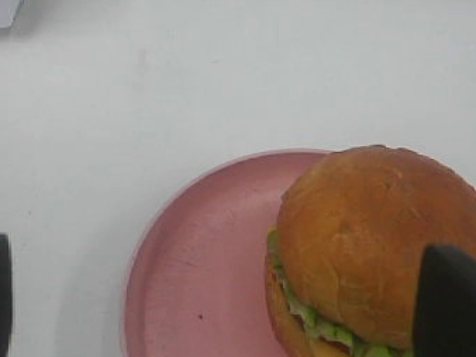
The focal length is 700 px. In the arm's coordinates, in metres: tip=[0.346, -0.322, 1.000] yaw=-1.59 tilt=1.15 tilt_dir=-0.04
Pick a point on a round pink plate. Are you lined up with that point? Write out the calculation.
Round pink plate: pixel (195, 328)
Going straight down, the gripper lands: below the picture
Offset right in the picture ~ 0.001 m
Offset up in the picture ~ 0.116 m
Picture right, in the arm's axes = (cos(yaw), sin(yaw)) = (cos(-1.59), sin(-1.59)) = (-0.019, -1.000)
Picture up, in the arm's axes = (-sin(yaw), cos(yaw)) = (1.000, -0.019)
Move = offset right * picture right + offset up * picture up = 0.001 * (-0.019, -1.000) + 0.116 * (1.000, -0.019) = (0.116, -0.003) m
Target = tip + move = (0.346, -0.322) + (0.116, -0.003) = (0.462, -0.325) m
Length of the move = sqrt(0.116**2 + (-0.003)**2) = 0.116 m
Lined up (within 0.02 m)? 0.116 >= 0.02, so no
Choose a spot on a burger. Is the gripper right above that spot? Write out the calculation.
Burger: pixel (378, 236)
Going straight down, the gripper lands: below the picture
Offset right in the picture ~ 0.077 m
Offset up in the picture ~ 0.110 m
Picture right, in the arm's axes = (cos(yaw), sin(yaw)) = (cos(-1.59), sin(-1.59)) = (-0.019, -1.000)
Picture up, in the arm's axes = (-sin(yaw), cos(yaw)) = (1.000, -0.019)
Move = offset right * picture right + offset up * picture up = 0.077 * (-0.019, -1.000) + 0.110 * (1.000, -0.019) = (0.109, -0.079) m
Target = tip + move = (0.346, -0.322) + (0.109, -0.079) = (0.455, -0.401) m
Length of the move = sqrt(0.109**2 + (-0.079)**2) = 0.135 m
Lined up (within 0.02 m)? 0.135 >= 0.02, so no
